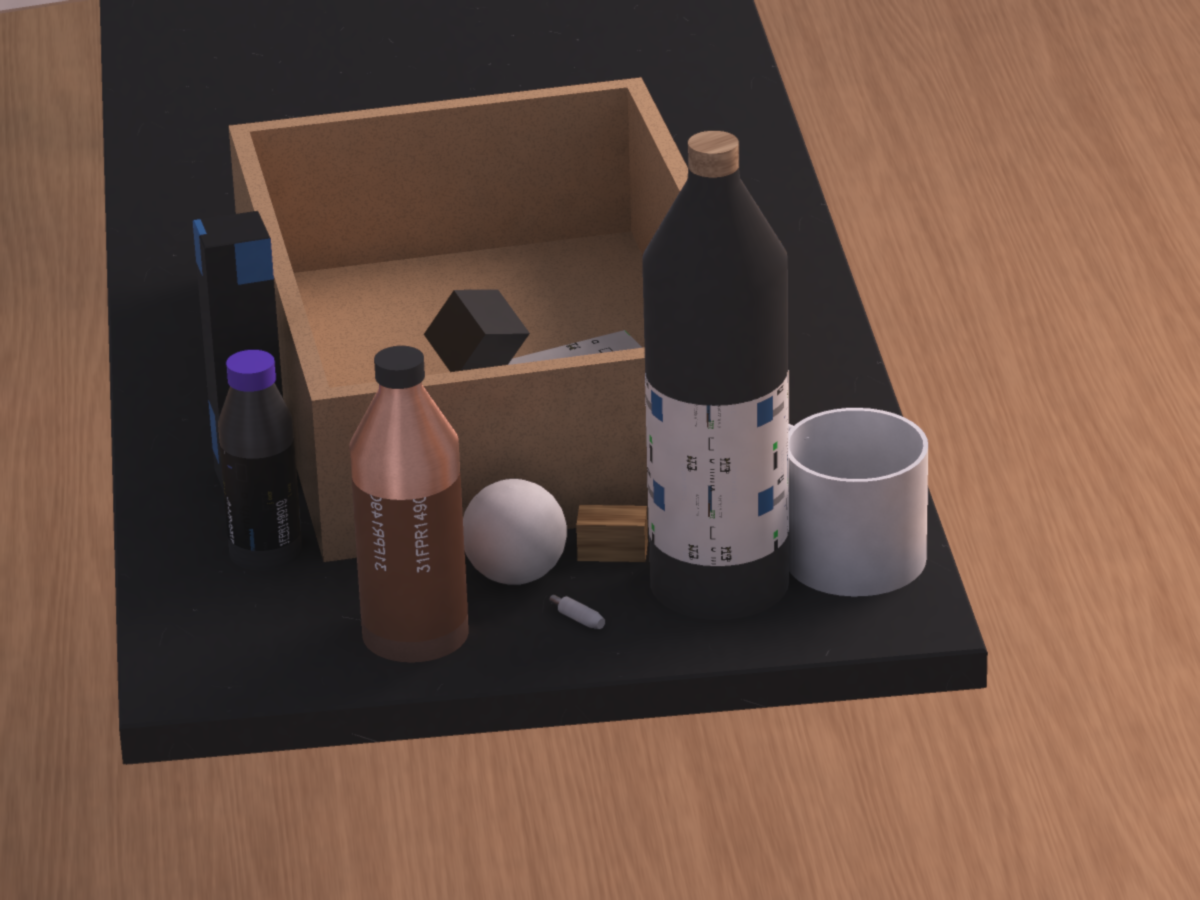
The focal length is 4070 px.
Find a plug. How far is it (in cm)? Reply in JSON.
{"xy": [578, 612], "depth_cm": 253.8}
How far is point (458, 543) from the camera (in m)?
2.49
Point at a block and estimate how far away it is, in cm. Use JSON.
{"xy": [476, 331], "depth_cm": 271.4}
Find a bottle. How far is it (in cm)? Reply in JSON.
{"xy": [408, 517], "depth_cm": 245.8}
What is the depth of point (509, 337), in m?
2.73
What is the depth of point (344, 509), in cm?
259.7
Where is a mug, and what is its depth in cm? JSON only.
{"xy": [857, 501], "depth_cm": 252.6}
